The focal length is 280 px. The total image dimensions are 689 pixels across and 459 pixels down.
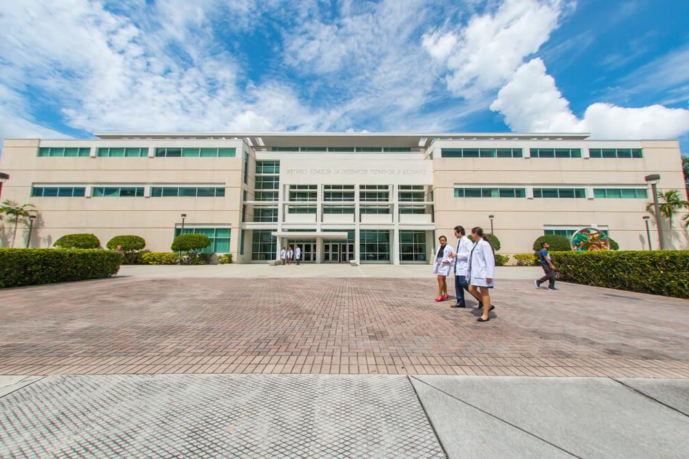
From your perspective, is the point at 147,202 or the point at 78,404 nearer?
the point at 78,404

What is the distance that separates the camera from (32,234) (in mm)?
28625

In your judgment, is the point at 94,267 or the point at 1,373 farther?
the point at 94,267

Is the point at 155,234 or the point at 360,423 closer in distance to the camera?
the point at 360,423

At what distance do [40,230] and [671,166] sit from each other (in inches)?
2578

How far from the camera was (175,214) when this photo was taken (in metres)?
29.7

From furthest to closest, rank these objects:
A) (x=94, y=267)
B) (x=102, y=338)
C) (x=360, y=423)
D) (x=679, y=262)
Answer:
(x=94, y=267), (x=679, y=262), (x=102, y=338), (x=360, y=423)

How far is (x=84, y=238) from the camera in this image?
2541 cm

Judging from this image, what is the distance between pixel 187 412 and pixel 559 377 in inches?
152

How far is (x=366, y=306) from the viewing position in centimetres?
725

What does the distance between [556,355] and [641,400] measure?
1.28 metres

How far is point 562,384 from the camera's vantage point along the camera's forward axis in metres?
3.00

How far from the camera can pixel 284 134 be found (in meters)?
36.0

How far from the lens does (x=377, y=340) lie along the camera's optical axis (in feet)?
14.9

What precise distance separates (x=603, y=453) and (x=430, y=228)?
29568 millimetres

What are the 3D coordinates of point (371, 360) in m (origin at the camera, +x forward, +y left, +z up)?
(3.73, -0.35, -1.72)

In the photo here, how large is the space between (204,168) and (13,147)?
65.4 ft

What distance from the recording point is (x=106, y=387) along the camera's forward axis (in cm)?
290

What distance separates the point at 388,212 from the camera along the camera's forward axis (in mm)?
34344

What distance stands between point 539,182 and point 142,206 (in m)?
41.7

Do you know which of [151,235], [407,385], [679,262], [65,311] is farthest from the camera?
[151,235]

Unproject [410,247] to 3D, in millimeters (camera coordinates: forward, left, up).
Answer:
(32781, -7611, -2032)

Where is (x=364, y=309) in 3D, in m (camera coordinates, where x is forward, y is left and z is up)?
(6.85, -0.49, -1.94)
